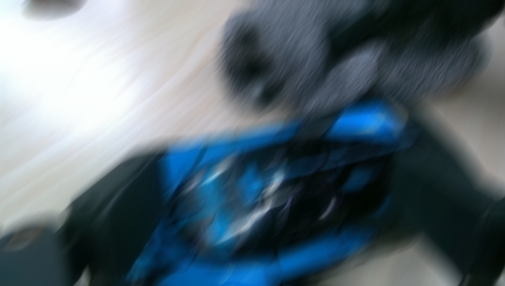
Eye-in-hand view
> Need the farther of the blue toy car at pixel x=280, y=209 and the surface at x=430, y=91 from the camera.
the surface at x=430, y=91
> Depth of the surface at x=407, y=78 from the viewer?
16.0 centimetres
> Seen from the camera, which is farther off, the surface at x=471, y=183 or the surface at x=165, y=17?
the surface at x=165, y=17
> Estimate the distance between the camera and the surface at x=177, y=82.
17.5 centimetres
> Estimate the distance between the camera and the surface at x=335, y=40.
15.0 centimetres
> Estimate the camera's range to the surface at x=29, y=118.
14.9 centimetres
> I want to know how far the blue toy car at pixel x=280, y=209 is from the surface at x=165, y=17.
20.7 centimetres
